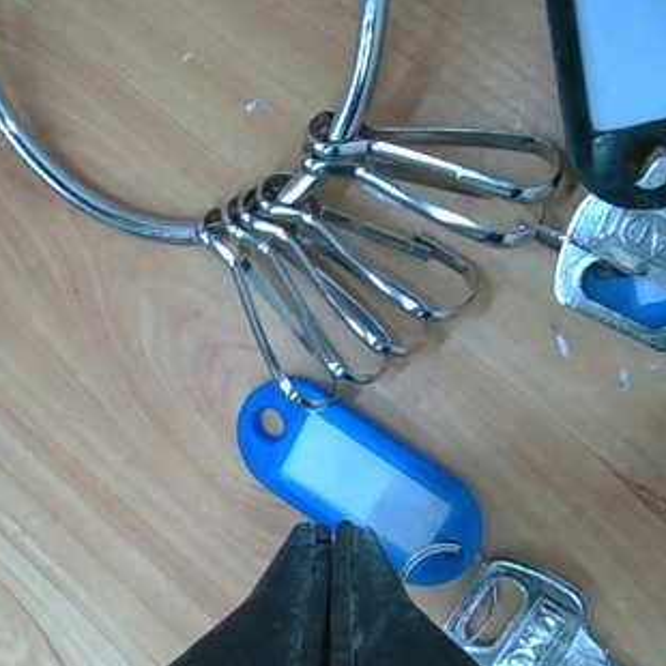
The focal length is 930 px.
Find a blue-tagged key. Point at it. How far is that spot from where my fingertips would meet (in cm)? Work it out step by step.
Where the fingertips would meet: pixel (295, 549), depth ≈ 14.9 cm
Blue-tagged key: pixel (325, 458), depth ≈ 16.1 cm
Forward = object depth - fingertip depth = 16.1 - 14.9 = 1.2 cm
Right of the fingertips ≈ 0.5 cm
Down from the fingertips ≈ -1.4 cm
Total distance = √(forward² + right² + down²) = √(1.2² + 0.5² + (-1.4)²) = 1.9 cm
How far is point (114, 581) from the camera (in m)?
0.191
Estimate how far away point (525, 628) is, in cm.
15.8
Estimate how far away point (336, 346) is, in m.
0.160
